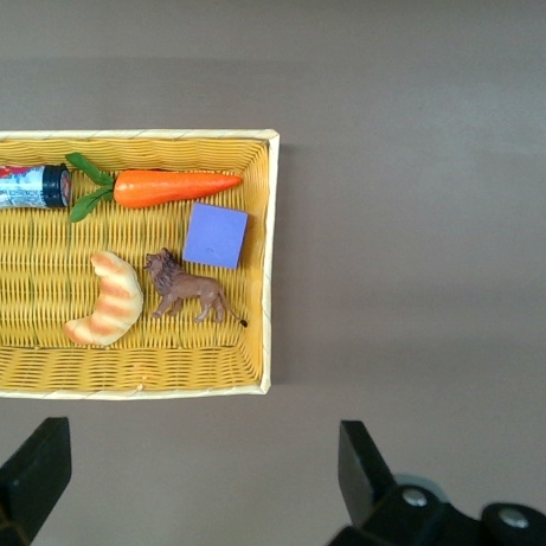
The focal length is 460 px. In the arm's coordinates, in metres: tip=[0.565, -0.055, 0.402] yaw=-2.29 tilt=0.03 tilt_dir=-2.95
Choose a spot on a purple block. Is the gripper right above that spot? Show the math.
Purple block: at (217, 226)
Where the gripper would land: (219, 270)
Offset right in the picture ≈ -0.002 m
Offset up in the picture ≈ 0.054 m
Picture right, in the arm's axes = (cos(yaw), sin(yaw)) = (cos(-2.29), sin(-2.29)) = (-0.659, -0.752)
Picture up, in the arm's axes = (-sin(yaw), cos(yaw)) = (0.752, -0.659)
Move = offset right × picture right + offset up × picture up = -0.002 × (-0.659, -0.752) + 0.054 × (0.752, -0.659) = (0.042, -0.034) m
New position = tip + move = (0.565, -0.055) + (0.042, -0.034) = (0.607, -0.089) m
Distance to move = √(0.042² + (-0.034)²) = 0.054 m
Lined up (within 0.02 m)? 0.054 ≥ 0.02, so no
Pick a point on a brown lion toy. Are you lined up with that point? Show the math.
Brown lion toy: at (178, 286)
Where the gripper would land: (219, 270)
Offset right in the picture ≈ -0.048 m
Offset up in the picture ≈ -0.015 m
Picture right, in the arm's axes = (cos(yaw), sin(yaw)) = (cos(-2.29), sin(-2.29)) = (-0.659, -0.752)
Picture up, in the arm's axes = (-sin(yaw), cos(yaw)) = (0.752, -0.659)
Move = offset right × picture right + offset up × picture up = -0.048 × (-0.659, -0.752) + (-0.015) × (0.752, -0.659) = (0.020, 0.046) m
New position = tip + move = (0.565, -0.055) + (0.020, 0.046) = (0.585, -0.009) m
Distance to move = √(0.020² + 0.046²) = 0.050 m
Lined up (within 0.02 m)? 0.050 ≥ 0.02, so no
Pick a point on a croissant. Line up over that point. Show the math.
Croissant: at (116, 312)
Where the gripper would land: (219, 270)
Offset right in the picture ≈ -0.118 m
Offset up in the picture ≈ -0.042 m
Picture right, in the arm's axes = (cos(yaw), sin(yaw)) = (cos(-2.29), sin(-2.29)) = (-0.659, -0.752)
Picture up, in the arm's axes = (-sin(yaw), cos(yaw)) = (0.752, -0.659)
Move = offset right × picture right + offset up × picture up = -0.118 × (-0.659, -0.752) + (-0.042) × (0.752, -0.659) = (0.046, 0.116) m
New position = tip + move = (0.565, -0.055) + (0.046, 0.116) = (0.611, 0.061) m
Distance to move = √(0.046² + 0.116²) = 0.125 m
Lined up before moving (within 0.02 m)? 0.125 ≥ 0.02, so no
